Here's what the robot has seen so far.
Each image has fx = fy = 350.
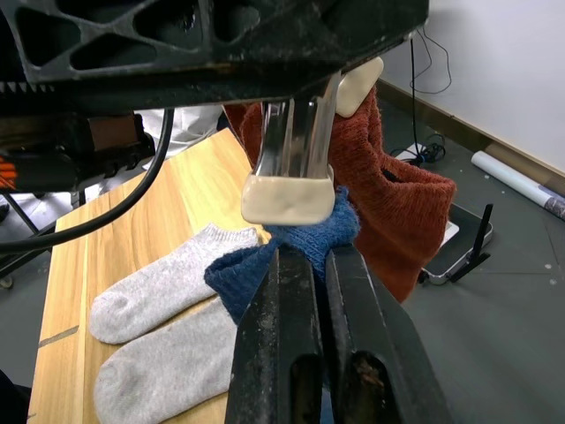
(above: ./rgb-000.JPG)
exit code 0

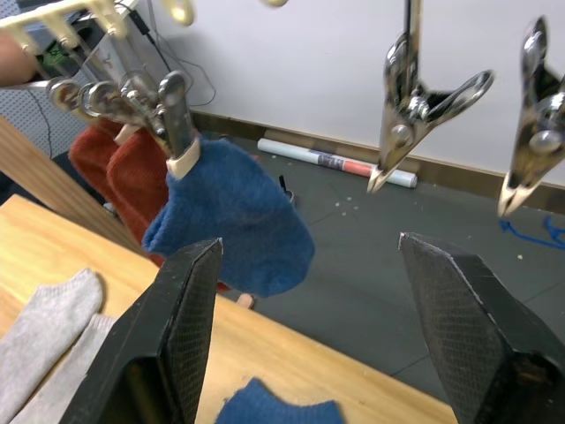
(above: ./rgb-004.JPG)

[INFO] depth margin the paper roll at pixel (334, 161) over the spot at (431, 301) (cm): 117.4
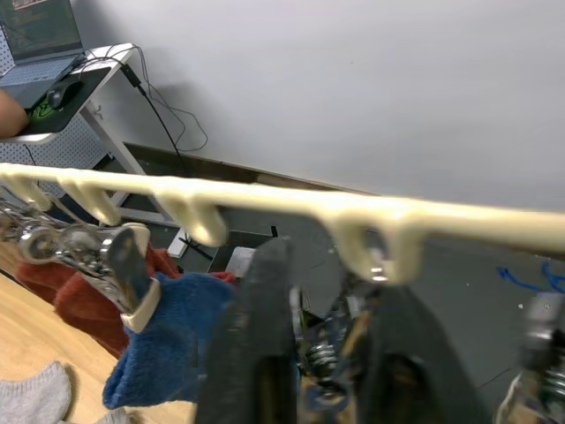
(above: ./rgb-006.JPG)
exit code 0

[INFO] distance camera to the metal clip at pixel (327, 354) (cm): 8.4
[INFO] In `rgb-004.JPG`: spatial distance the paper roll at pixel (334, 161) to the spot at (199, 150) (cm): 111.3
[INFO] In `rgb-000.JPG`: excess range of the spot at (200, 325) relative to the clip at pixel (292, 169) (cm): 21.8
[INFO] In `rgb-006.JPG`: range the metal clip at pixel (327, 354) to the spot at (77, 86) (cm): 106.5
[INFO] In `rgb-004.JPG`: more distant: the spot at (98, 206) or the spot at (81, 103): spot at (98, 206)
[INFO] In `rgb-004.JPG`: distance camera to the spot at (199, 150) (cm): 18.3
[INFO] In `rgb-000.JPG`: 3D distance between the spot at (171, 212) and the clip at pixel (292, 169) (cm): 38.6
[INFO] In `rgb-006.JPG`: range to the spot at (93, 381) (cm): 33.1
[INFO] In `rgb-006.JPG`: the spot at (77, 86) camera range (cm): 90.9
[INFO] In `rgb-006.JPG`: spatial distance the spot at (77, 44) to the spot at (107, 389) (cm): 119.6
